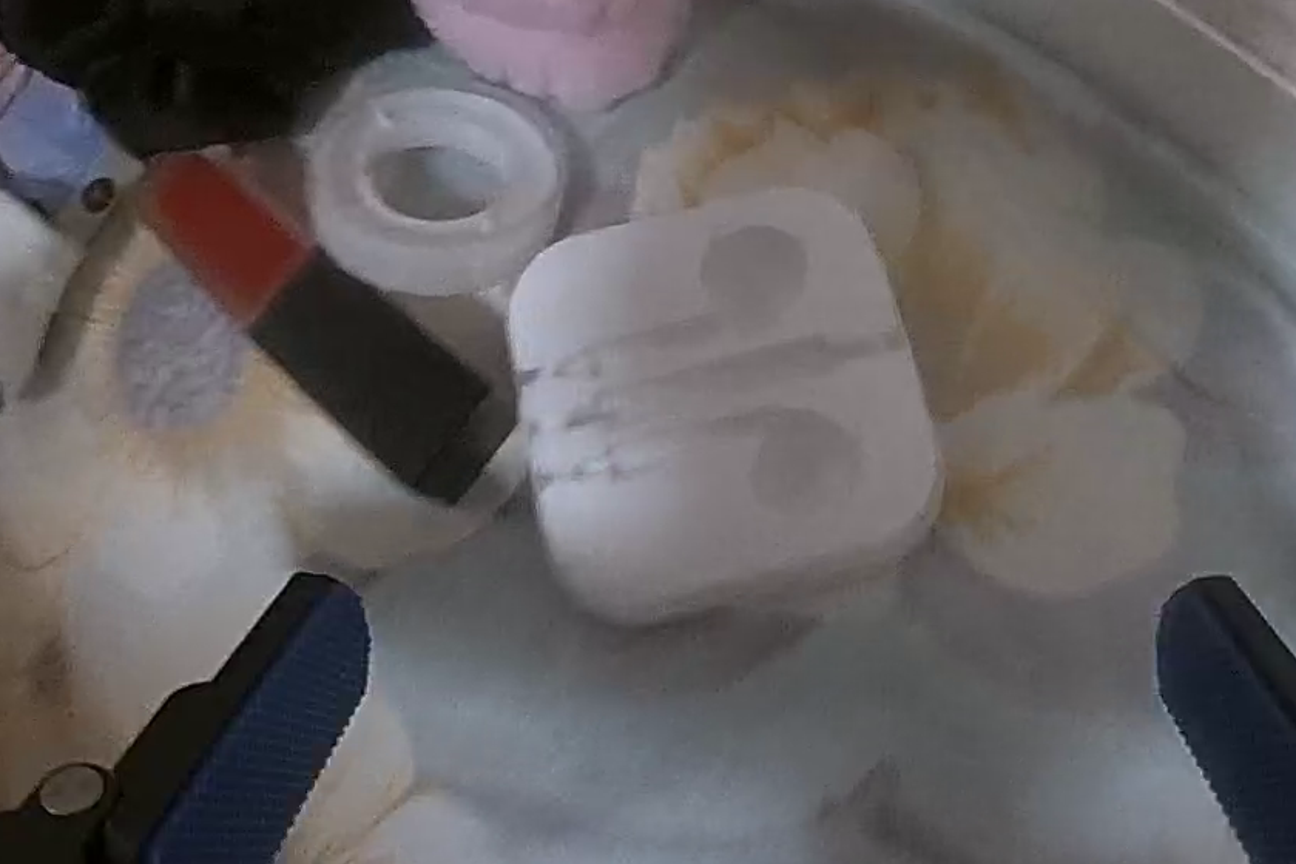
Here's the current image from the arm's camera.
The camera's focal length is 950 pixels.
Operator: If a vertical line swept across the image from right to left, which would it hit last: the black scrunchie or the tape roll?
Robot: The black scrunchie
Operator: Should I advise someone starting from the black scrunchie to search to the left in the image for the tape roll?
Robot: No
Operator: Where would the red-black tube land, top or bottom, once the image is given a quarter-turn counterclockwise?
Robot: Bottom
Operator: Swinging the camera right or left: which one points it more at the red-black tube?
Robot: Left
